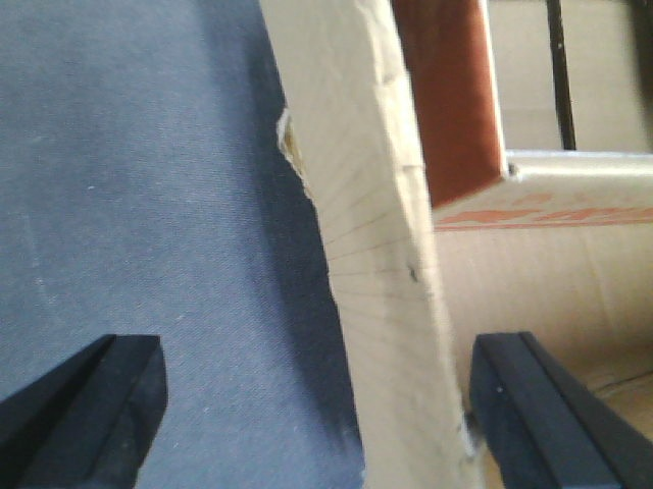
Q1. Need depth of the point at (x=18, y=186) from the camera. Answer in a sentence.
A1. That's 26.7 cm.

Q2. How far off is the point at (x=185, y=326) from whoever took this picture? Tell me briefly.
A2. Close to 27.9 cm.

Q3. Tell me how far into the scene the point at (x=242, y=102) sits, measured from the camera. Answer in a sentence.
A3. The point at (x=242, y=102) sits about 31.2 cm away.

